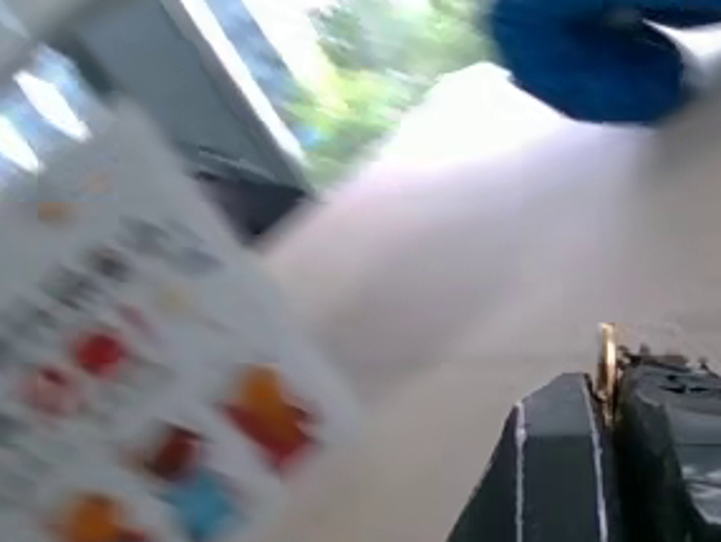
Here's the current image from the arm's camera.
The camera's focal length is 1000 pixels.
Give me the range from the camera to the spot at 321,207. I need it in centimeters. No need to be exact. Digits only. 75
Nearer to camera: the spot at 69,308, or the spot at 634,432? spot at 634,432
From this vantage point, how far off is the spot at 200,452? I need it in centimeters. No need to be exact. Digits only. 36
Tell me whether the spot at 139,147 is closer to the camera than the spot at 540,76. yes
